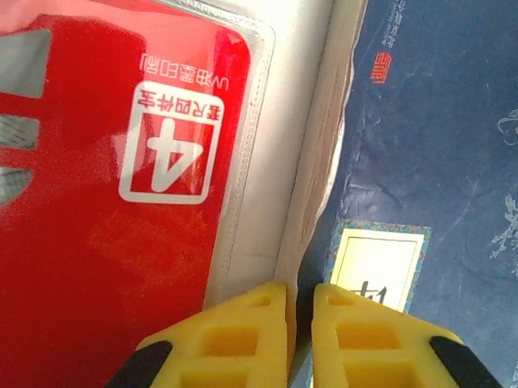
vertical error from the gripper axis to the blue book @ <461, 130>, wrist view (cm; count up as positive): +3.7
left or right from the gripper to the blue book @ <461, 130>: right
axial distance tip to the blue book @ <461, 130> (cm): 2.8
